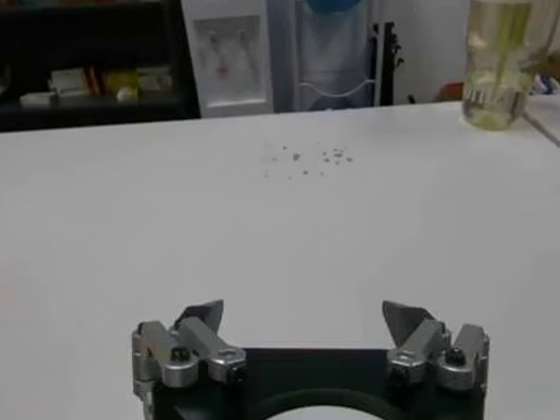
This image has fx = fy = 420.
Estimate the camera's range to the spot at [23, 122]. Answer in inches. 75.9
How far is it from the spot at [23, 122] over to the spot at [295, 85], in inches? 50.1
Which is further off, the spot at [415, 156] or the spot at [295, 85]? spot at [295, 85]
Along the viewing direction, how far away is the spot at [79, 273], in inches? 15.3
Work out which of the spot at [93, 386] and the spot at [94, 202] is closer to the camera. spot at [93, 386]
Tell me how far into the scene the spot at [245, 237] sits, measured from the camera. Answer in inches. 16.3
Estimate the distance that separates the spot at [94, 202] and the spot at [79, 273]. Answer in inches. 4.9
